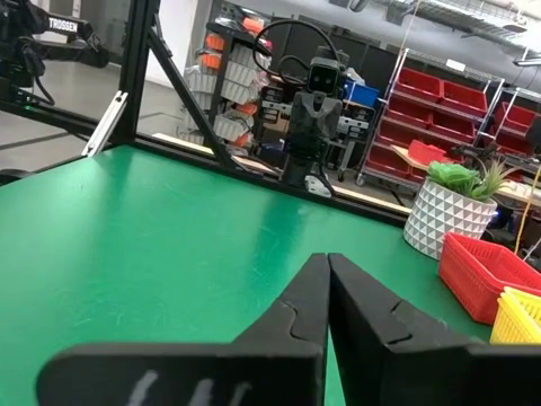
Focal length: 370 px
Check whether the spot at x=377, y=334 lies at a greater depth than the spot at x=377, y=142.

No.

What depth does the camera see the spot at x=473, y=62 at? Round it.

About 3.8 m.

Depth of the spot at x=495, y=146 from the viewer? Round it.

About 2.9 m.

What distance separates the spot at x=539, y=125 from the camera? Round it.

About 2.8 m.

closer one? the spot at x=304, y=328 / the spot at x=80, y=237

The spot at x=304, y=328.

